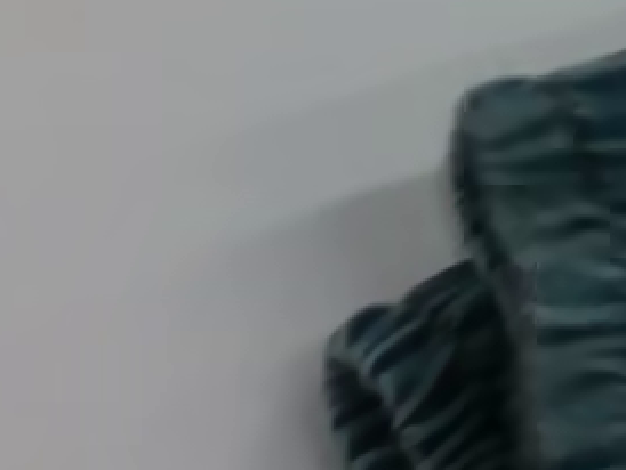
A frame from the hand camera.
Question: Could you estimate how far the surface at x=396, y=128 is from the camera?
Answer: Depth: 29.7cm.

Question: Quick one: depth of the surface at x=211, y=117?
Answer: About 30.7cm.

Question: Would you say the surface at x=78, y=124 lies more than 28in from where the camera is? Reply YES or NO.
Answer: NO.

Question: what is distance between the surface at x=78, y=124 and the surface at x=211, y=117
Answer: Around 2.9cm.

